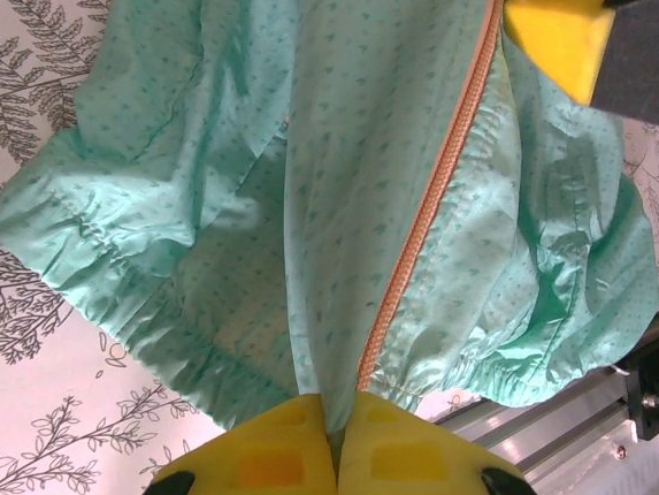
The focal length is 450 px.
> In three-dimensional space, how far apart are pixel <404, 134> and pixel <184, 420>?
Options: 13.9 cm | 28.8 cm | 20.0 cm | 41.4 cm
13.9 cm
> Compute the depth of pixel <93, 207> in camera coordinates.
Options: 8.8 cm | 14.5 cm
14.5 cm
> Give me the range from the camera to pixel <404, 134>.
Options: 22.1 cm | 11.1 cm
11.1 cm
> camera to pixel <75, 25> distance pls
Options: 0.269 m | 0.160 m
0.160 m
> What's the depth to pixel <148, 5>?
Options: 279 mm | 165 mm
165 mm
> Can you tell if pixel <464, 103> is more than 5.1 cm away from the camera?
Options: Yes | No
Yes
